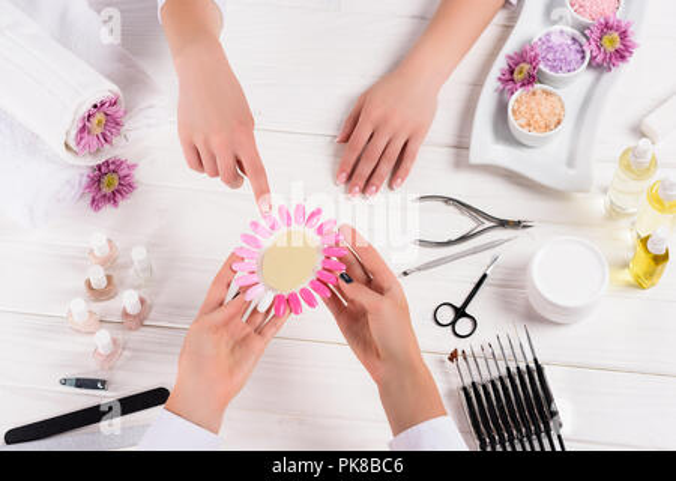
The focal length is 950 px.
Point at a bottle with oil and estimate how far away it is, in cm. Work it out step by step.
Position in the image: (631, 179)
Opposite edges: (615, 215), (648, 140)
Size in pixels = √((648 - 615)² + (215 - 140)²) = 82 px
Real size ≈ 8.6 cm
Depth = focal length × real size / size in pixels = 950 × 8.6 / 82 = 99.6 cm
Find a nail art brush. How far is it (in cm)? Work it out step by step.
Position in the image: (547, 393)
Opposite edges: (525, 326), (565, 450)
Size in pixels = √((565 - 525)² + (450 - 326)²) = 130 px
Real size ≈ 12.9 cm
Depth = focal length × real size / size in pixels = 950 × 12.9 / 130 = 94.3 cm
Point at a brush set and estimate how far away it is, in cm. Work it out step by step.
Position in the image: (508, 399)
Opposite edges: (472, 347), (543, 450)
Size in pixels = √((543 - 472)² + (450 - 347)²) = 125 px
Real size ≈ 12.5 cm
Depth = focal length × real size / size in pixels = 950 × 12.5 / 125 = 95.0 cm
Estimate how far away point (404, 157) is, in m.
1.067
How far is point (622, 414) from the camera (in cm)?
96.4
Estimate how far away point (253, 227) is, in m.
1.049
